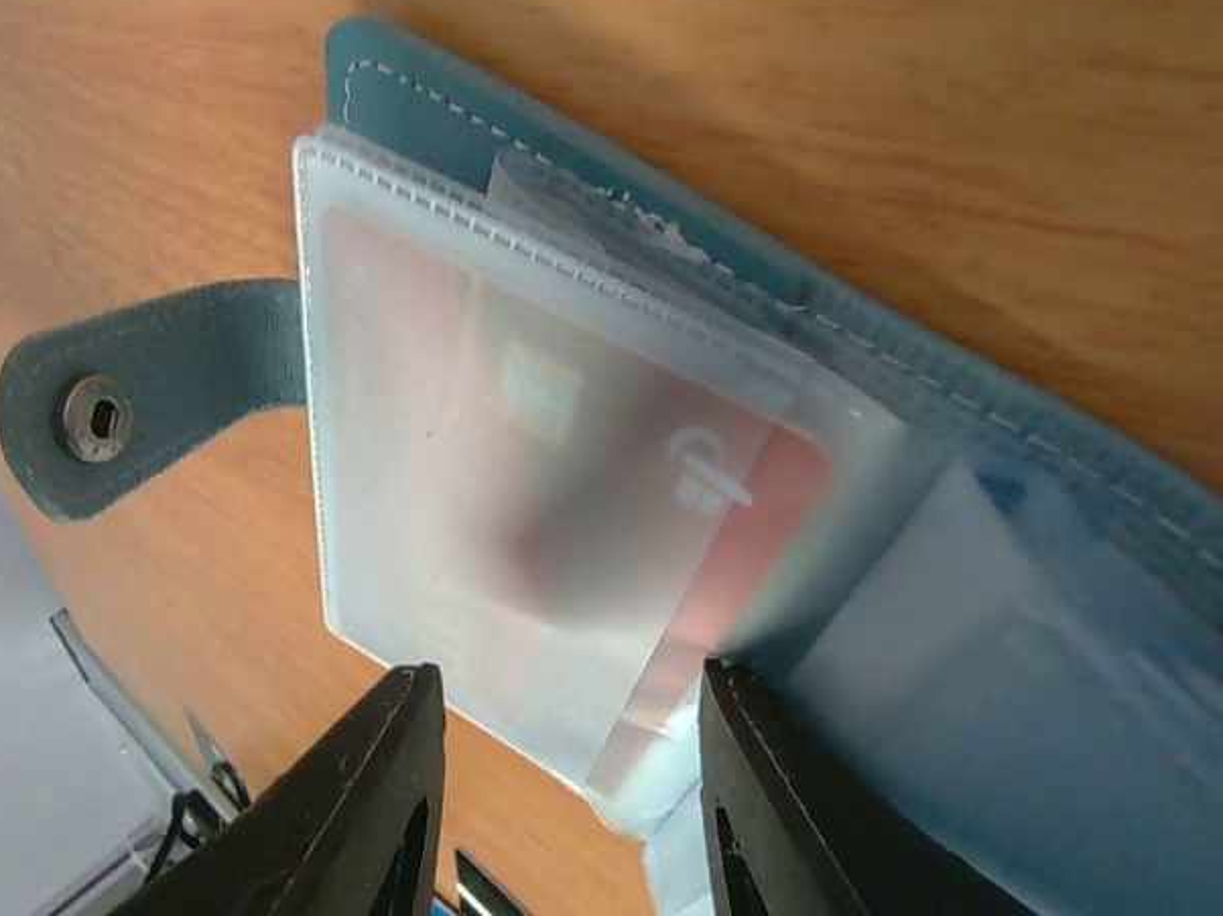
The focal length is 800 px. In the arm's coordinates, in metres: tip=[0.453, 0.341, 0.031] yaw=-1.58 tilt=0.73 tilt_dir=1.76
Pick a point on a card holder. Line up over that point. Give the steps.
Card holder: at (435, 128)
Where the gripper would land: (607, 672)
Error right in the picture: about -0.027 m
Error up in the picture: about 0.061 m
Picture right, in the arm's axes = (cos(yaw), sin(yaw)) = (cos(-1.58), sin(-1.58)) = (-0.009, -1.000)
Picture up, in the arm's axes = (-sin(yaw), cos(yaw)) = (1.000, -0.009)
Move = error right * picture right + error up * picture up = -0.027 * (-0.009, -1.000) + 0.061 * (1.000, -0.009) = (0.061, 0.026) m
Target = tip + move = (0.453, 0.341) + (0.061, 0.026) = (0.514, 0.367) m
Distance to move = sqrt(0.061^2 + 0.026^2) = 0.066 m
Lined up already (within 0.02 m)? 0.066 >= 0.02, so no
